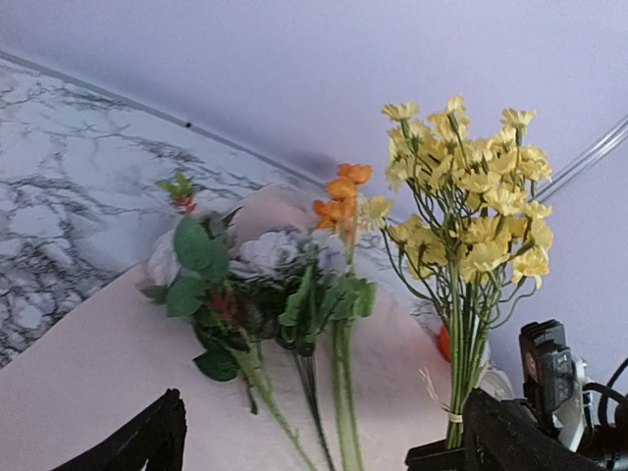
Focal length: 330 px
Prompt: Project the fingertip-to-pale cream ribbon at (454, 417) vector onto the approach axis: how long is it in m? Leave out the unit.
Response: 0.052

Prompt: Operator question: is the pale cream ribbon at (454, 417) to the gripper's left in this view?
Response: No.

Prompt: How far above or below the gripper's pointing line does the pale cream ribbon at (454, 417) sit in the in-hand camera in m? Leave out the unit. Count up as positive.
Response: -0.086

